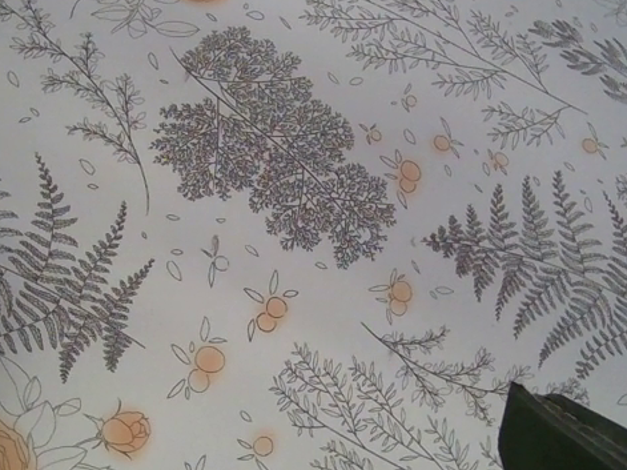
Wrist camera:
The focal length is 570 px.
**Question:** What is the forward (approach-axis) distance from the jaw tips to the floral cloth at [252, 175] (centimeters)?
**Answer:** about 17.9 cm

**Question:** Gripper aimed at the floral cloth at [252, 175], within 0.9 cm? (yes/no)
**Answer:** no

